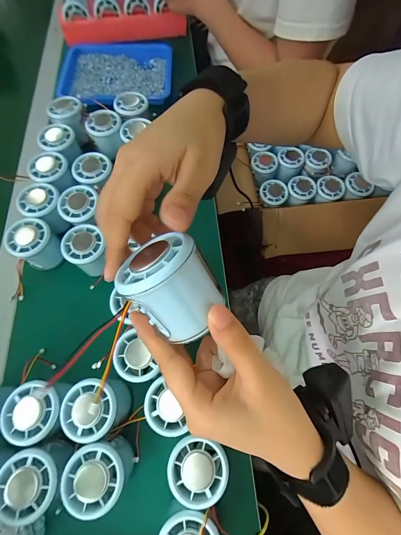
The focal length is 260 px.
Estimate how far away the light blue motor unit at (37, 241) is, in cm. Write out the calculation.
Opposite edges: (3, 243), (60, 243)
Real span ≈ 8.0 cm
Span in the image = 60 - 3 = 57 px
Depth = focal length × real span / span in the image = 260 × 8.0 / 57 = 36.5 cm
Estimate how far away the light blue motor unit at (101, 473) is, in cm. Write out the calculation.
Opposite edges: (118, 437), (78, 519)
Real span ≈ 9.4 cm
Span in the image = √((118 - 78)² + (519 - 437)²) = 91 px
Depth = focal length × real span / span in the image = 260 × 9.4 / 91 = 26.9 cm
